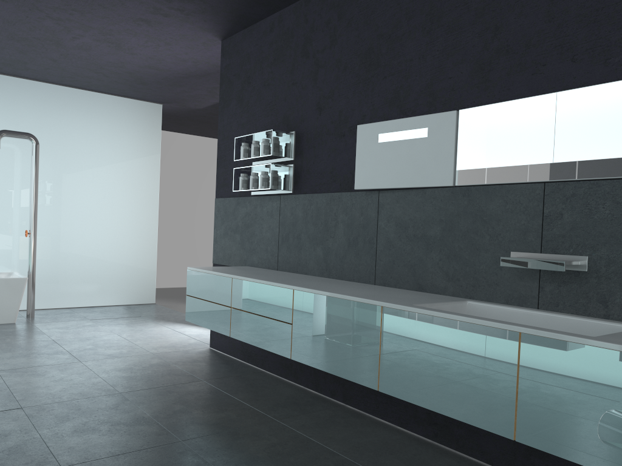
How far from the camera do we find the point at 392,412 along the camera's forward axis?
4.26 meters

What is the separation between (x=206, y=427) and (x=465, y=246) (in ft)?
7.60

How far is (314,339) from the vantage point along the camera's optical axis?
386cm

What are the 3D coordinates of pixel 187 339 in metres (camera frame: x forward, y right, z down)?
(7.14, -1.64, 1.26)

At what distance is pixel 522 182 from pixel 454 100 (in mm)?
838

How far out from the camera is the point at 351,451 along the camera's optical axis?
370 cm

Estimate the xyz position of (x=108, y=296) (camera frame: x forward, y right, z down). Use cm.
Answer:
(969, -364, 93)

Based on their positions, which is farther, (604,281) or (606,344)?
(604,281)

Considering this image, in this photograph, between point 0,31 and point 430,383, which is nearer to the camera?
point 430,383

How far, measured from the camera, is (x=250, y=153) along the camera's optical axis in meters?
5.90

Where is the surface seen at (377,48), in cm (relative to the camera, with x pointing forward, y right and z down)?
(446, 55, -162)

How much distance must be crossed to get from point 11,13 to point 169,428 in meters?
4.97

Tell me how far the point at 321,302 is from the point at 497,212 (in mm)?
1340

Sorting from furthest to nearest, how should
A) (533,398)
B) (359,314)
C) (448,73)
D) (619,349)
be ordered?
(448,73), (359,314), (533,398), (619,349)

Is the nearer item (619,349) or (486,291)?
(619,349)

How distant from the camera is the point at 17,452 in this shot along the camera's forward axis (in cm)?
346

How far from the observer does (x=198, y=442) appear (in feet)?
12.3

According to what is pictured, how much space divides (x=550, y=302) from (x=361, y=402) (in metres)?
1.93

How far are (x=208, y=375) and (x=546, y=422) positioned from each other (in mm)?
3669

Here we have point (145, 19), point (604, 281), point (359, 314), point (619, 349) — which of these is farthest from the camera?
point (145, 19)

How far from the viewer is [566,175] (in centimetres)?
315

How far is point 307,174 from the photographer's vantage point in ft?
17.0

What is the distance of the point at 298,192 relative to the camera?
5.29m
